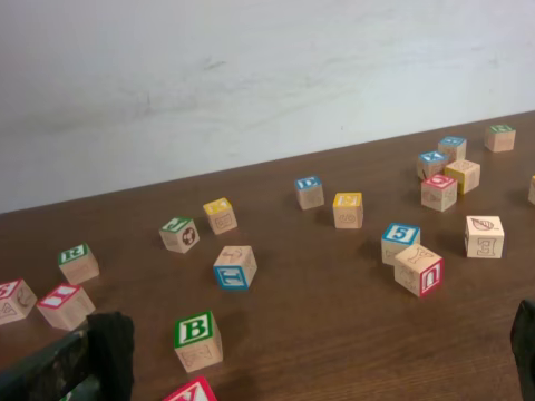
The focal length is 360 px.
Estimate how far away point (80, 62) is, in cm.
51.6
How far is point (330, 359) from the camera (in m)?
0.28
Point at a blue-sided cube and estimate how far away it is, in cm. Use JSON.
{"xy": [401, 235], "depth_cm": 35.0}
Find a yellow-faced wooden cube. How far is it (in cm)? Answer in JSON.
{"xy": [349, 199], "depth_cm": 41.9}
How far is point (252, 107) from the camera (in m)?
0.58
